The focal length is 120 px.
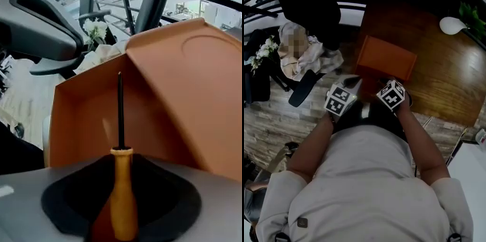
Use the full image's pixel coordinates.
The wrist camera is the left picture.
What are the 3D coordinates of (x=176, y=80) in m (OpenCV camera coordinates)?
(0.053, -0.038, 0.101)

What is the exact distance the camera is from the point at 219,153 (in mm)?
70

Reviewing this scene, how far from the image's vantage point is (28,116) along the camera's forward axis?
1.514 meters

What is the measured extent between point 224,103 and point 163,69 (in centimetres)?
6.8

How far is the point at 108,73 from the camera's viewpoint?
163mm

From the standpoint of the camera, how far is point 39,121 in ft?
4.696

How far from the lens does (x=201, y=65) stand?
0.098m

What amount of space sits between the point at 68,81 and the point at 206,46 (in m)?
0.196

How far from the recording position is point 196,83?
3.67 inches

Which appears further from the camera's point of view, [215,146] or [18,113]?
[18,113]

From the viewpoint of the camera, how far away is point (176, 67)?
0.106 meters

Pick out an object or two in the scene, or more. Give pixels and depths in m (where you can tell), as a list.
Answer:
- screwdriver (124,186)
- open orange container (83,118): 0.178 m

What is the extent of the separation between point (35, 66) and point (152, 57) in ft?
1.593

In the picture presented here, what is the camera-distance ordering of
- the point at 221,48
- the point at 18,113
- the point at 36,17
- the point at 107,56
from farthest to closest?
the point at 18,113
the point at 107,56
the point at 221,48
the point at 36,17

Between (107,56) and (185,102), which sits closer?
(185,102)

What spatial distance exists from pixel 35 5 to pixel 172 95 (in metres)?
0.176

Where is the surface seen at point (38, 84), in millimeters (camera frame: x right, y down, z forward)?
(-1516, -610, 1804)

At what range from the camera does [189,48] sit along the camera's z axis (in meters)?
0.110
